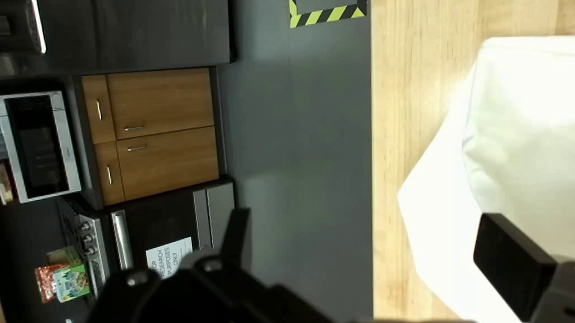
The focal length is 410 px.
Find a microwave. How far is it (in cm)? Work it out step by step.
Position in the image: (31, 114)
Edge pixels: (26, 92), (48, 197)
Size in the image = √((48 - 26)² + (197 - 92)²) = 107 px
True size ≈ 55.3 cm
Distance from the camera = focal length · true size / size in the image = 410 · 55.3 / 107 = 211.9 cm
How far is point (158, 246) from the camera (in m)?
2.408
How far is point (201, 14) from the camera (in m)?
2.107
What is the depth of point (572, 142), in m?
0.266
